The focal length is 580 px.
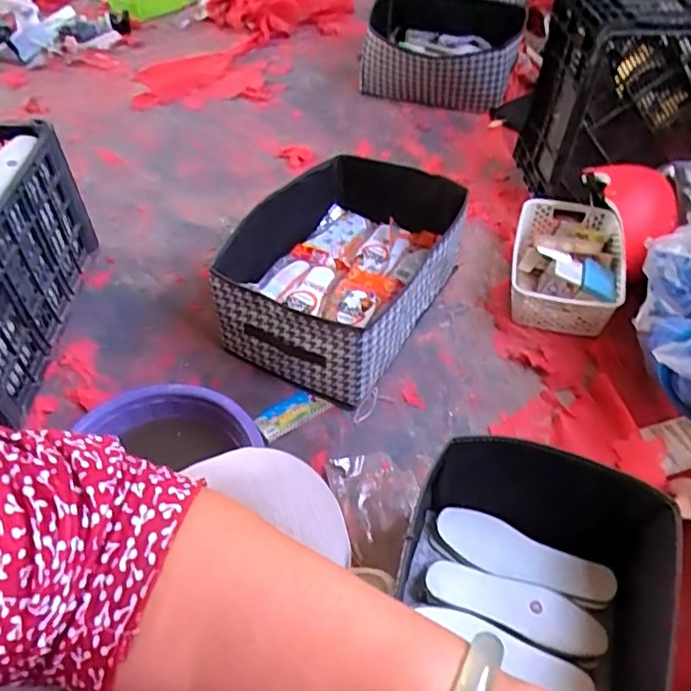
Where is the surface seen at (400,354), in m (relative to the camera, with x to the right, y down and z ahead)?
(0.097, 0.016, 1.017)

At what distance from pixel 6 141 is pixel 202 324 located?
518 millimetres

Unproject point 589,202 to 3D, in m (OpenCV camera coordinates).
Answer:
(0.506, -0.297, 1.193)

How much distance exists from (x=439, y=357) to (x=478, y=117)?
915 mm

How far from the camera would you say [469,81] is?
152.3 centimetres

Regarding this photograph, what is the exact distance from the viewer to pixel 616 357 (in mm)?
1026

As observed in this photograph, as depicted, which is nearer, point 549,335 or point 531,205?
point 549,335

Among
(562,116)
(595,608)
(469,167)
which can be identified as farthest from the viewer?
(469,167)

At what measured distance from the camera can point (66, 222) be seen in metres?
1.186

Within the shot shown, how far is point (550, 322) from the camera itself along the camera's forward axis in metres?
1.055

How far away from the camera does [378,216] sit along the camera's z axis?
4.008 feet

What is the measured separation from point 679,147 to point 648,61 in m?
0.243

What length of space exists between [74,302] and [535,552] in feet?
3.140

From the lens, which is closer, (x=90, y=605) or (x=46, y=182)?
(x=90, y=605)

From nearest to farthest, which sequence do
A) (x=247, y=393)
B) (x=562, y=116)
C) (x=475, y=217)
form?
(x=247, y=393) < (x=562, y=116) < (x=475, y=217)

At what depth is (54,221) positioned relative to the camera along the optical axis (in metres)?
1.132

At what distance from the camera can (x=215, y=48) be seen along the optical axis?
1.877 meters

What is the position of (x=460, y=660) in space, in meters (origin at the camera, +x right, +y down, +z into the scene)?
(0.047, 0.129, 0.236)

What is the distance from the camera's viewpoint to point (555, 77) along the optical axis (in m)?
1.165

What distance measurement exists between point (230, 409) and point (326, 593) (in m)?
0.645

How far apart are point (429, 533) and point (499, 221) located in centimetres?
76.0

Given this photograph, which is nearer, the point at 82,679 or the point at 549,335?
the point at 82,679

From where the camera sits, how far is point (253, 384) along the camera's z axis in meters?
1.034
